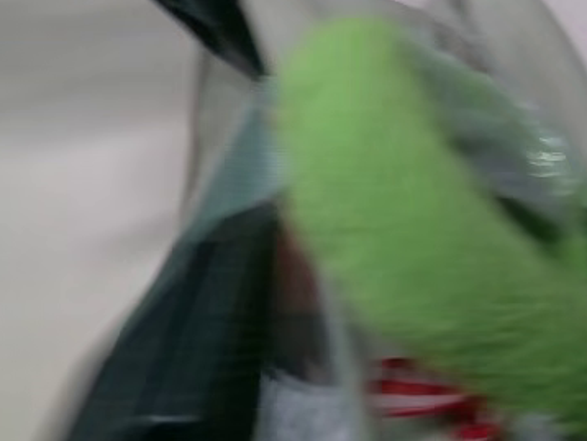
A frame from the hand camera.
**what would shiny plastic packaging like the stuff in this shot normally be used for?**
Wrapping or holding items

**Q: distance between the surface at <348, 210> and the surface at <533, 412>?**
4 cm

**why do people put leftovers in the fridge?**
The cold slows bacteria growth, so the food stays safe to eat for longer.

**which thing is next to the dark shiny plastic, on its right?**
A big fuzzy green object is to the right of the dark plastic.

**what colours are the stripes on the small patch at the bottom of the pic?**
The stripes are red and white.

